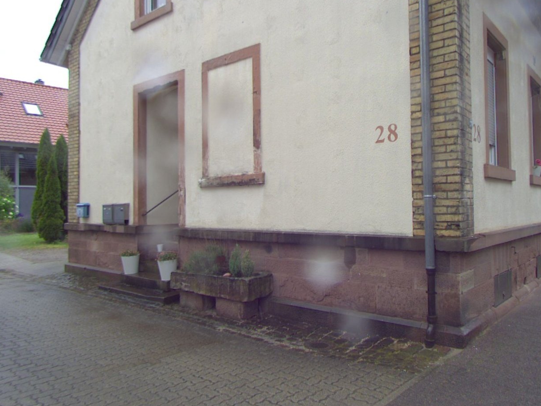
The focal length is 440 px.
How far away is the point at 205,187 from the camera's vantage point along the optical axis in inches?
292

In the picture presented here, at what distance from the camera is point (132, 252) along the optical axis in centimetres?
843

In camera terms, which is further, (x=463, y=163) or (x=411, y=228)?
(x=411, y=228)

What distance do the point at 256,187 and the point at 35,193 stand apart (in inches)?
550

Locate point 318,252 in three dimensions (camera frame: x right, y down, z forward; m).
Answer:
(0.64, 0.63, 5.90)

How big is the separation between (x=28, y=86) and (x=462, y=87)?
33501 mm

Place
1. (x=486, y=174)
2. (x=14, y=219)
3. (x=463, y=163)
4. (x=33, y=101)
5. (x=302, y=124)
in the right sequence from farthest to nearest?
1. (x=33, y=101)
2. (x=14, y=219)
3. (x=302, y=124)
4. (x=486, y=174)
5. (x=463, y=163)

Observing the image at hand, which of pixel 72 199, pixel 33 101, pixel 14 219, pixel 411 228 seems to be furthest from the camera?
pixel 33 101

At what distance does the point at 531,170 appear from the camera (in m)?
7.52

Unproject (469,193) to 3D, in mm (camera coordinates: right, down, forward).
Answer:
(2189, -100, 4850)

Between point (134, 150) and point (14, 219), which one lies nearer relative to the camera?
point (134, 150)

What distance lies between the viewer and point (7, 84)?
30203 millimetres

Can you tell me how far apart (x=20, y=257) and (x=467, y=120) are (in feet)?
44.1

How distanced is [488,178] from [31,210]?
16.8m

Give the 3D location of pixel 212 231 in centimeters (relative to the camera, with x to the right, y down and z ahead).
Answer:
(-95, 44, 716)

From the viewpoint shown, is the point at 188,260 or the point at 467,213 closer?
the point at 467,213

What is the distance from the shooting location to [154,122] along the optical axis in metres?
9.06

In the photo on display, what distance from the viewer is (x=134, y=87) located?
28.9ft

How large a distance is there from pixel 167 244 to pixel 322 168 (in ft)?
14.5

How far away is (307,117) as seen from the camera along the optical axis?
604cm

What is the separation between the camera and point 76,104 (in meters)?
10.4

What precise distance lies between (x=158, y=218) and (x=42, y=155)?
1089 centimetres

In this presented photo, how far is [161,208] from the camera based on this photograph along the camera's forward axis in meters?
9.18
